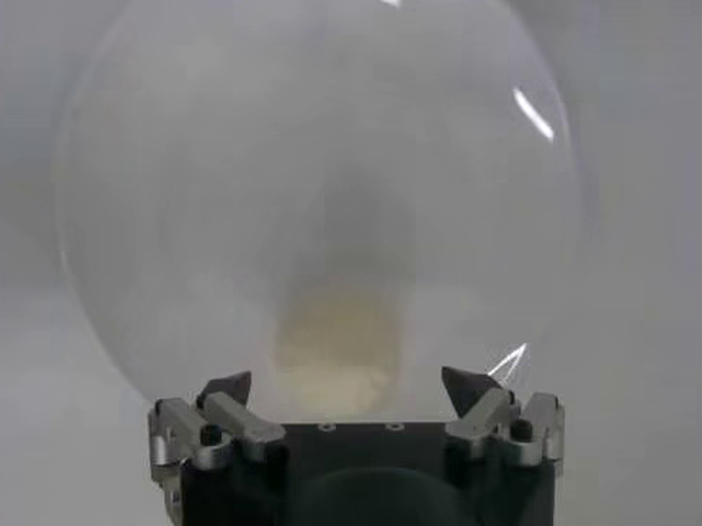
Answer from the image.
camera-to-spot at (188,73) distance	0.257 m
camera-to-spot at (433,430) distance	0.166 m
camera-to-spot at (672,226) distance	0.374 m
